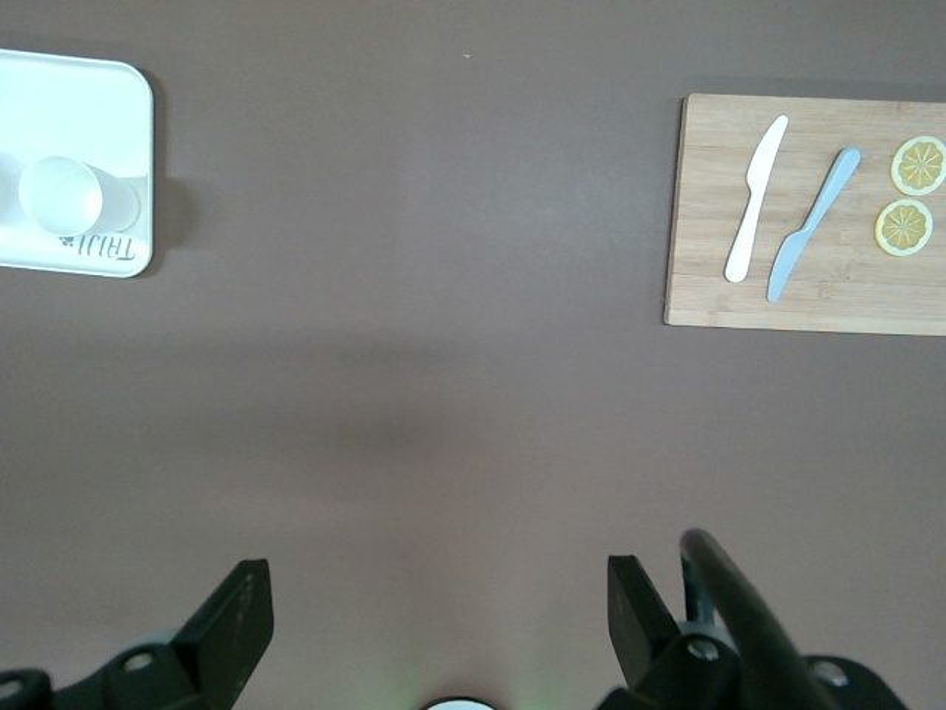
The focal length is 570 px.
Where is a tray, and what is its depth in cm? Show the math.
Position in the image: (83, 110)
Opposite edges: (76, 58), (76, 272)
Size in the image = 272 - 58 = 214 px
Real size ≈ 22.2 cm
Depth = focal length · real size / size in the image = 570 · 22.2 / 214 = 59.1 cm
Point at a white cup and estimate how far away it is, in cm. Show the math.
Position in the image: (70, 198)
Opposite edges: (79, 161), (79, 234)
Size in the image = 234 - 161 = 73 px
Real size ≈ 7.1 cm
Depth = focal length · real size / size in the image = 570 · 7.1 / 73 = 55.4 cm
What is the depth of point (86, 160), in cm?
60.6
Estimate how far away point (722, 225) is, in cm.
60.1
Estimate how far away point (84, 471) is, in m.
0.66
